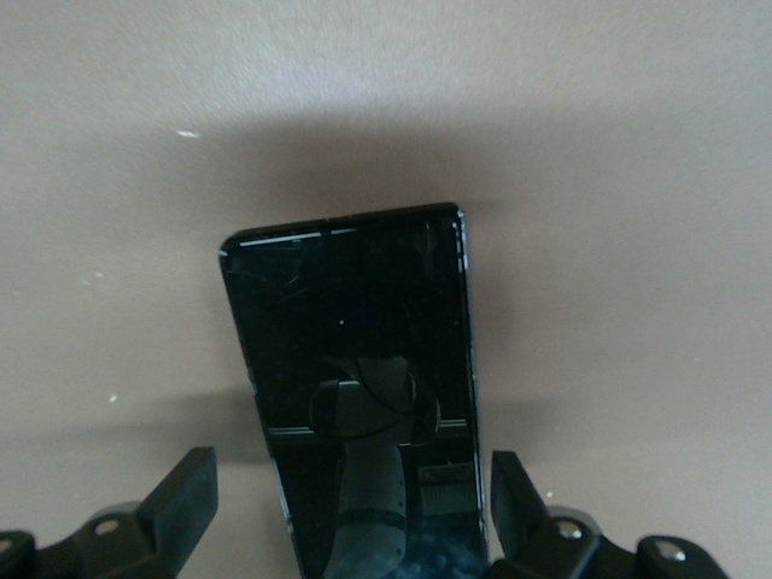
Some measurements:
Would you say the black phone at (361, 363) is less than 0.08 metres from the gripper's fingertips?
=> Yes
